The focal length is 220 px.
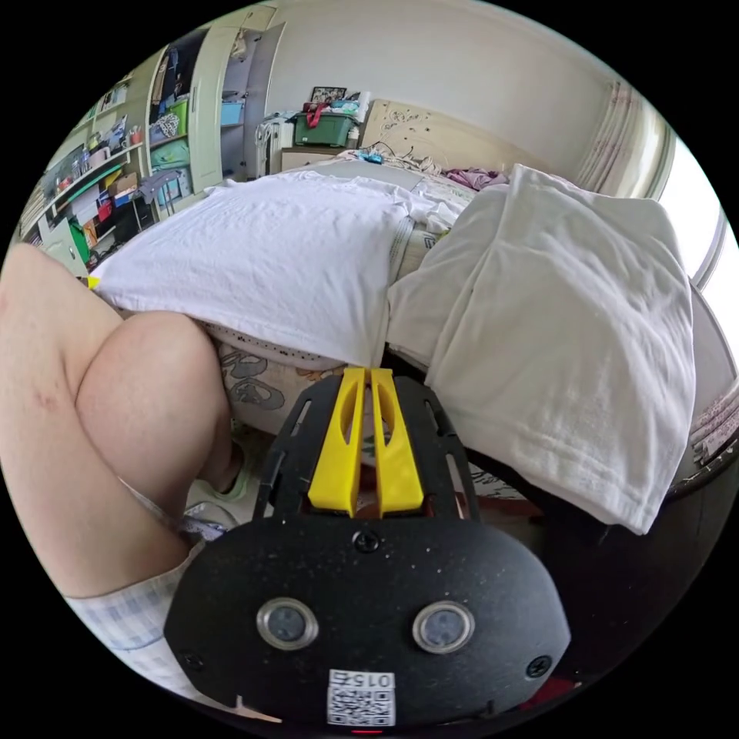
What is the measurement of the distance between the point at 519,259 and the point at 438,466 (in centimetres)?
17.3

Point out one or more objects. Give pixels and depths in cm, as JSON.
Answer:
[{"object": "white short sleeve", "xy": [262, 253], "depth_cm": 25.1}]

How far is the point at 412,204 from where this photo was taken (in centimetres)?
42.2

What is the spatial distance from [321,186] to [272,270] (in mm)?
460

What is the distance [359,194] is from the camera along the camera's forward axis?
46.1cm

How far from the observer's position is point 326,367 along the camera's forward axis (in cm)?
21.0

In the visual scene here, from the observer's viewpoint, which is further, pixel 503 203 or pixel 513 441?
pixel 503 203

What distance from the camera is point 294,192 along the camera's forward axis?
41.1cm

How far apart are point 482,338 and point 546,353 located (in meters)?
0.044

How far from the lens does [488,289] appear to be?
0.143 metres

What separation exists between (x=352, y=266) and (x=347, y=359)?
143mm

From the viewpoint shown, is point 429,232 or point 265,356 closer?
point 265,356

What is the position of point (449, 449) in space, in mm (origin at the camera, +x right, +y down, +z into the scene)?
(29, 27, 74)

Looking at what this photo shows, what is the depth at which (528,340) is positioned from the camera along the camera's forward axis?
113mm

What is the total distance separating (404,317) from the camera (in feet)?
0.635

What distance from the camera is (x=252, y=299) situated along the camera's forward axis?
21.3cm

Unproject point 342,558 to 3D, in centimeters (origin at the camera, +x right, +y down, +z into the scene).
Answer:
(-0.7, 4.3, 4.1)

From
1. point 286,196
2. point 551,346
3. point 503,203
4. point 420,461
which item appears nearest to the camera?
point 420,461
